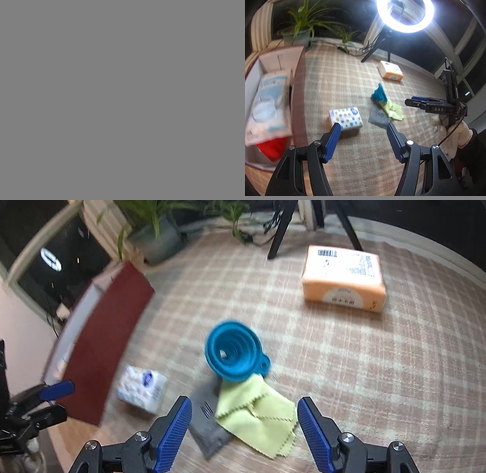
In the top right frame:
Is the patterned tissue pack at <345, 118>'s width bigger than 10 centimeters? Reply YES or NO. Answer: NO
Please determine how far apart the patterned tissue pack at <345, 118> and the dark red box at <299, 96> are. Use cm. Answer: 12.0
